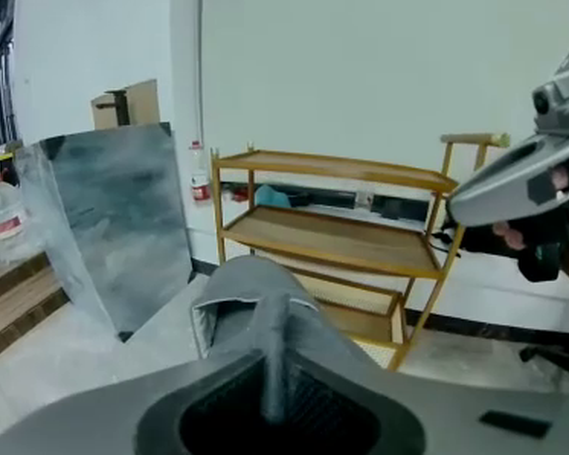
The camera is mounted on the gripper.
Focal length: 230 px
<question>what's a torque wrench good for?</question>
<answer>it lets you tighten a bolt or nut to a specific torque so it isn't too loose or too tight.</answer>
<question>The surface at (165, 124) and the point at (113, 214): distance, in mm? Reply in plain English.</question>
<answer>Roughly 432 mm.</answer>
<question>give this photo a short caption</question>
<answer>wooden shelf cart against a pale wall</answer>
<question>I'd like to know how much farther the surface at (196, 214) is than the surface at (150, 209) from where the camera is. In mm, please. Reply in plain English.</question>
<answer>Around 238 mm deeper.</answer>
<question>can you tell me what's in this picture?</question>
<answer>a wrist or gripper camera view of a room with a tiered wooden cart by a pale wall, a big grey panel leaning on the left, and part of a pale device on the right.</answer>
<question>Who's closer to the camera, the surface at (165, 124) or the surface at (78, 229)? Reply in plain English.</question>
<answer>Looks like the surface at (78, 229).</answer>
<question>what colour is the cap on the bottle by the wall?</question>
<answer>red</answer>
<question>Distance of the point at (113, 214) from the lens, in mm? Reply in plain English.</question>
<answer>697 mm or so.</answer>
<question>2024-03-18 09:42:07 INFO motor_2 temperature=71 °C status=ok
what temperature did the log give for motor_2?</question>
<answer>71 °C</answer>
